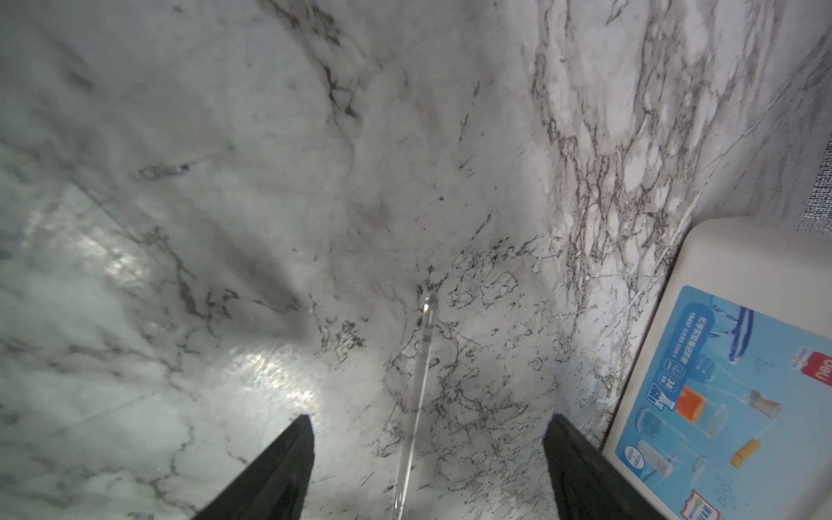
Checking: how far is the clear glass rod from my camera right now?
138 millimetres
